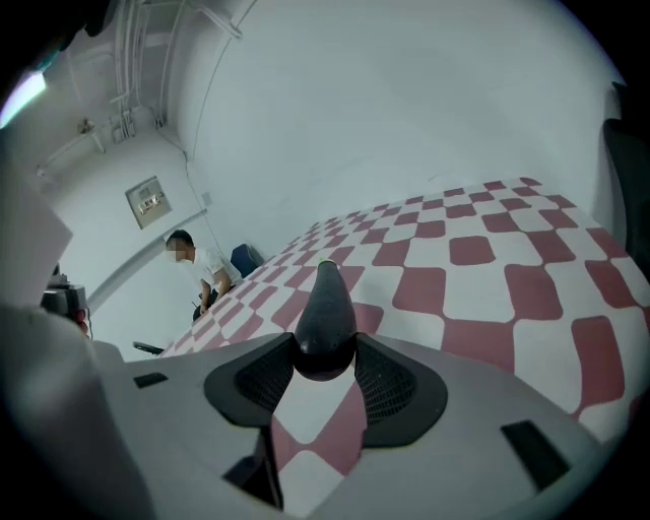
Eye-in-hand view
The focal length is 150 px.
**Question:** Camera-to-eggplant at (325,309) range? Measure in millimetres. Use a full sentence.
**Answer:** Relative to the camera, the eggplant at (325,309) sits at a depth of 114 mm.

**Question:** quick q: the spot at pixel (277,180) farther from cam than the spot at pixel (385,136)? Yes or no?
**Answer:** Yes

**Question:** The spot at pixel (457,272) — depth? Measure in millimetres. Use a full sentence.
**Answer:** The camera depth at the spot at pixel (457,272) is 178 mm.

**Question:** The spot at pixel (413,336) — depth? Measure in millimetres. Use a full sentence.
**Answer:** The spot at pixel (413,336) has a depth from the camera of 145 mm.

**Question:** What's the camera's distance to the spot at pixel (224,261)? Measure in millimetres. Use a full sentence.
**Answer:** The spot at pixel (224,261) lies at roughly 1169 mm from the camera.

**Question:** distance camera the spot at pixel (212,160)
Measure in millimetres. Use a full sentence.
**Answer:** The z-distance from the camera to the spot at pixel (212,160) is 972 mm.

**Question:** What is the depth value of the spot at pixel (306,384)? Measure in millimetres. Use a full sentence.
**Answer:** Along the camera's viewing axis, the spot at pixel (306,384) is 146 mm out.

